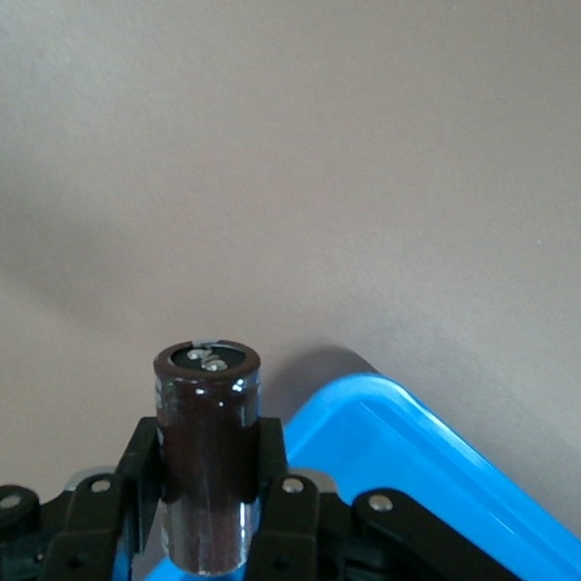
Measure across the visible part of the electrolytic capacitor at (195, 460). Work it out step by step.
Physical span ≈ 2.7 cm
Opposite edges: (161, 460), (259, 460)
Span in pixels = 259 - 161 = 98 px
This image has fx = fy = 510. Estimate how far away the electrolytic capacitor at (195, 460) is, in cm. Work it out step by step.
Distance = focal length × physical span / span in pixels = 510 × 2.7 / 98 = 14.1 cm
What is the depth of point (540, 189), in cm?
29.7
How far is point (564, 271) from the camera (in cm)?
30.5
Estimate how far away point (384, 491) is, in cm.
11.2
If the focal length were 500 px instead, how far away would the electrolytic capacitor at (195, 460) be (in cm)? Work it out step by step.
Distance = focal length × physical span / span in pixels = 500 × 2.7 / 98 = 13.8 cm
